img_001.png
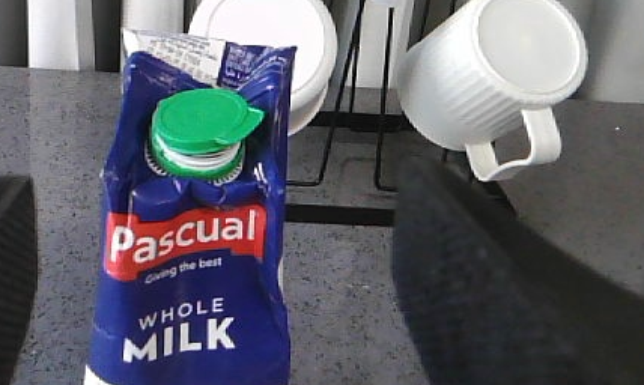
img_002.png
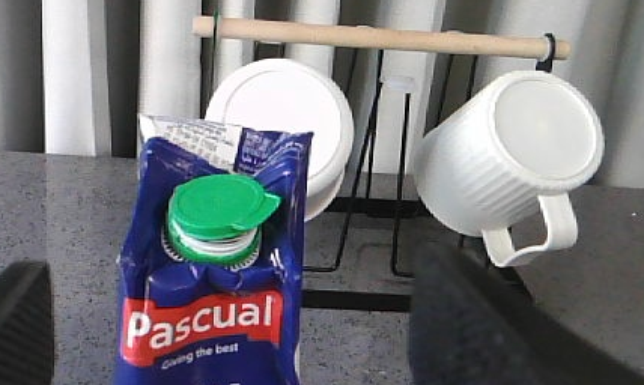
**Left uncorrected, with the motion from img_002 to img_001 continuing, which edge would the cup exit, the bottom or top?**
top

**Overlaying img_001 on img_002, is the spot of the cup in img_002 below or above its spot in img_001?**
below

